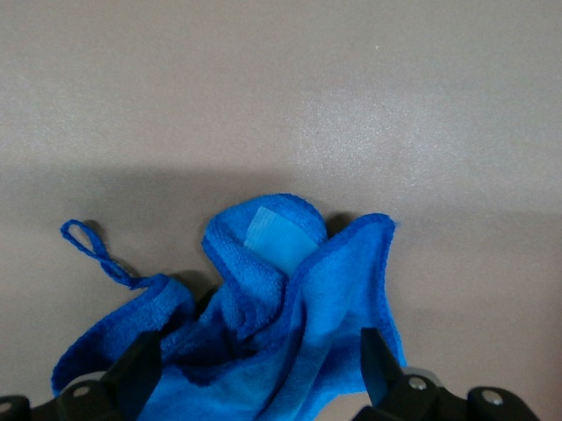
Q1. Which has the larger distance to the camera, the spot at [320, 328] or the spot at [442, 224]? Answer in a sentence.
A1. The more distant is the spot at [442, 224].

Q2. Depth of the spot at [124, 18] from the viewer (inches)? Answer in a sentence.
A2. I'd say 6.0 in.

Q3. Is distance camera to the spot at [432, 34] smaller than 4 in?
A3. no

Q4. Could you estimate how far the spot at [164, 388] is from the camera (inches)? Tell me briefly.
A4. 5.6 in or so.

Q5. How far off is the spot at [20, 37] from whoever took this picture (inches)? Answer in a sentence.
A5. The camera is 6.0 in from the spot at [20, 37].

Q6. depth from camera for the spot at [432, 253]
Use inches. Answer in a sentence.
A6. I'd say 6.6 in.

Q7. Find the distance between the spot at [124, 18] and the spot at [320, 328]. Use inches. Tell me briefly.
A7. 6.4 in

